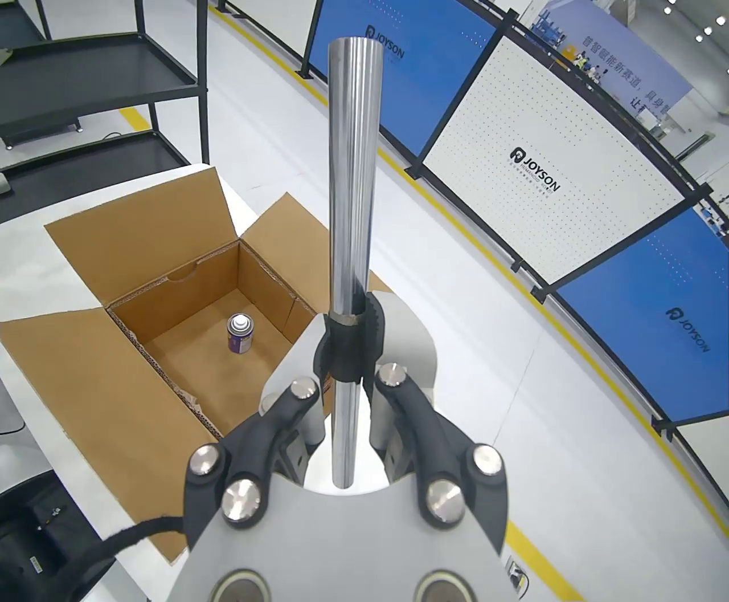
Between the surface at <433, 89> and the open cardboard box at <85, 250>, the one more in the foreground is the open cardboard box at <85, 250>.
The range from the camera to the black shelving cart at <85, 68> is 0.65 meters.
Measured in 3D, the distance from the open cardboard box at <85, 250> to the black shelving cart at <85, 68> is 0.77 meters.
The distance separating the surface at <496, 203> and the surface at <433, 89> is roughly 1.02 meters.
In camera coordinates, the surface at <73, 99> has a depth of 0.58 meters.
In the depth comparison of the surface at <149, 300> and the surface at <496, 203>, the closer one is the surface at <149, 300>.
